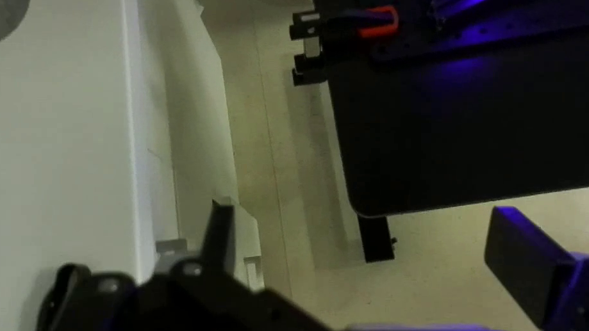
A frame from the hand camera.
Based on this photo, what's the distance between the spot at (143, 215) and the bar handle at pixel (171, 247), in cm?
Estimated: 9.2 cm.
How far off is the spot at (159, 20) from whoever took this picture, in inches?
Roughly 26.8 in.
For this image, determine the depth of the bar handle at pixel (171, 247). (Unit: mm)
About 517 mm.
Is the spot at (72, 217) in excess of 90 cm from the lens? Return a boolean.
false
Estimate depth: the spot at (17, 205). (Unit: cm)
The depth is 42.3 cm.
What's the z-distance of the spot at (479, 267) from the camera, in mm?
Roughly 1268 mm from the viewpoint.
